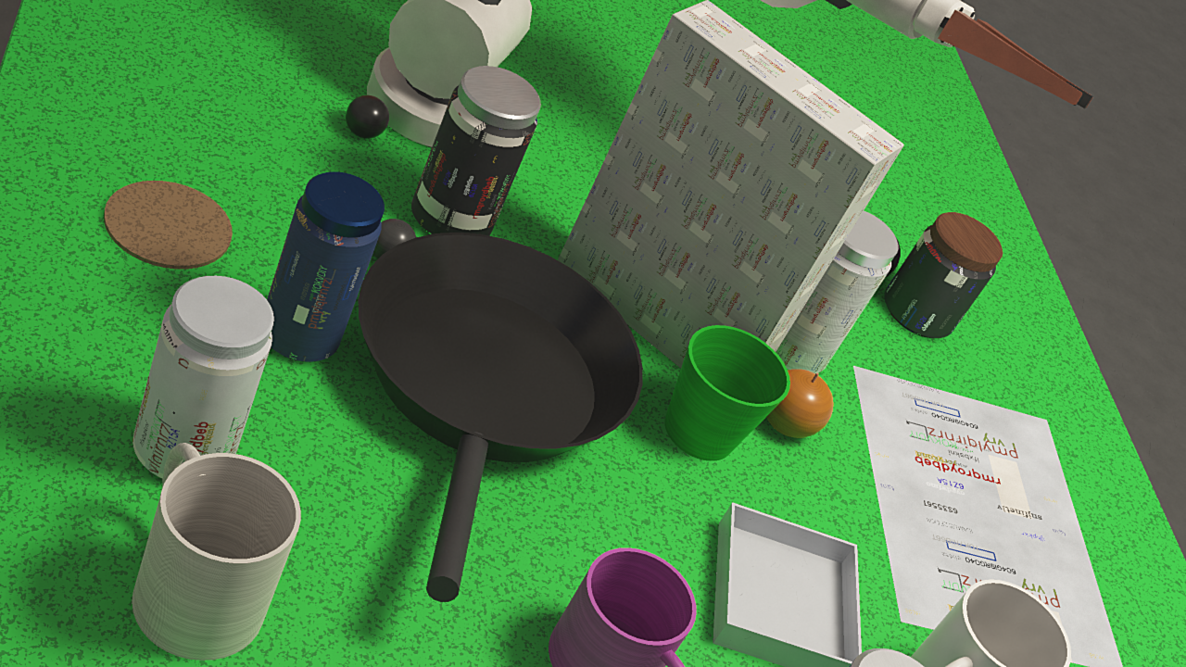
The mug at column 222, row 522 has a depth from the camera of 3 ft.
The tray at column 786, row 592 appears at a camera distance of 4 ft.
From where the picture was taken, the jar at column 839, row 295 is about 4 ft away.
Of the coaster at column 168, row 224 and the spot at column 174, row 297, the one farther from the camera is the coaster at column 168, row 224.
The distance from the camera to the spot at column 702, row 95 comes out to 4 ft.
